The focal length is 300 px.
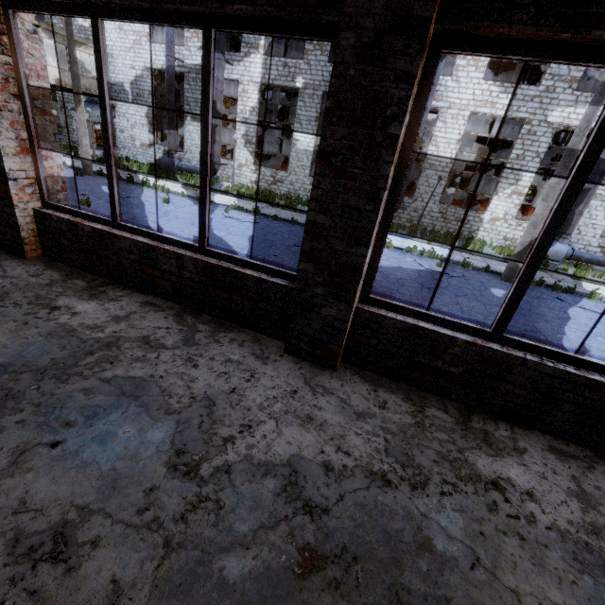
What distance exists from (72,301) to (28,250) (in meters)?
1.50

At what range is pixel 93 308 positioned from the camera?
3.44 m

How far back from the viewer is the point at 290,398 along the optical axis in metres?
2.72

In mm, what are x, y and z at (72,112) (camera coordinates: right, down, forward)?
(-20105, -16555, 26422)

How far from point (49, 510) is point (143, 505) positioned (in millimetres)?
471

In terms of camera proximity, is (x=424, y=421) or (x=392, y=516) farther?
(x=424, y=421)

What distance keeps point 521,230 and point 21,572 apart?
2340cm

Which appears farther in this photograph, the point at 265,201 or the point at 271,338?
the point at 265,201

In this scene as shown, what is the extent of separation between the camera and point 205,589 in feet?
4.85

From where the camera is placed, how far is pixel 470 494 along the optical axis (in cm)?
217

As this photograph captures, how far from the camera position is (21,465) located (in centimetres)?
184

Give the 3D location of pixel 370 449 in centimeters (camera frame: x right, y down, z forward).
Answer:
(53, 115, 237)

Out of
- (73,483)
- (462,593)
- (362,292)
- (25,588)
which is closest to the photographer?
(25,588)

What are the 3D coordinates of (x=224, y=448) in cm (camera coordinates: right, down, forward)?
(-56, 105, 217)

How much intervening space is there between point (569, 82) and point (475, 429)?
71.2ft

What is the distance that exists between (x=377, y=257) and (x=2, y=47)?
4743 mm

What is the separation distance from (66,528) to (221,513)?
79cm

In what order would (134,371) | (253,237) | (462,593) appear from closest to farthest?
(462,593) → (134,371) → (253,237)

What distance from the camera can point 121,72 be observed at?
927 inches

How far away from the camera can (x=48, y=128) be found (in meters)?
3.99

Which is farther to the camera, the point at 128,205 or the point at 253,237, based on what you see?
the point at 128,205

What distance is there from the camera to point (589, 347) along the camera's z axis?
7785 mm

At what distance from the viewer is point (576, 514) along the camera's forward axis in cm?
217
